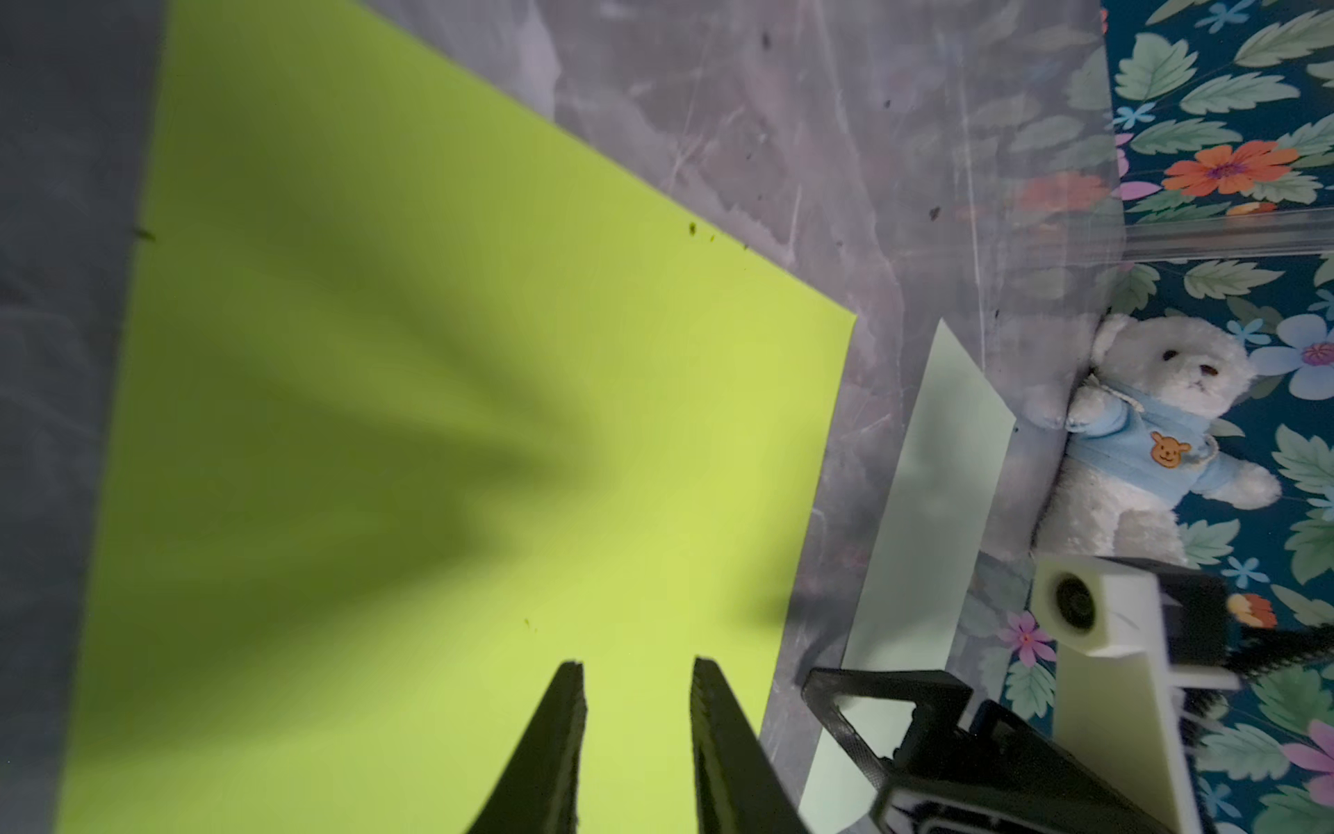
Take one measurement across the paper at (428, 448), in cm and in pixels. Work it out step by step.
Actual size ≈ 20.5 cm
Edges: (115, 405), (810, 502)
Size in the image = √((810 − 115)² + (502 − 405)²) = 702 px
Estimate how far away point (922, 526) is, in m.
0.309
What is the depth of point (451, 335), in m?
0.101
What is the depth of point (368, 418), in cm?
9.3
